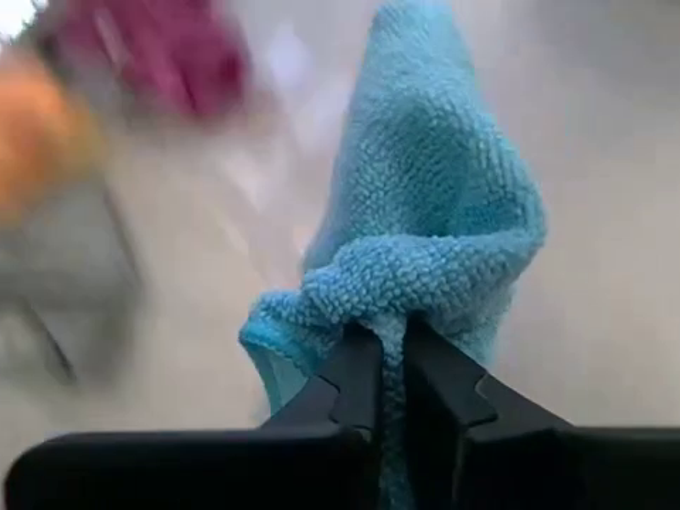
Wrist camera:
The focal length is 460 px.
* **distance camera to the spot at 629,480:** 3.6 cm
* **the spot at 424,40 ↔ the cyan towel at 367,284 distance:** 7.4 cm
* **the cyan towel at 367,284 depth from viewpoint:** 9.6 cm
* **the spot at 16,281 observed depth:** 35.5 cm
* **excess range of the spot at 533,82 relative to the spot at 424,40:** 16.6 cm
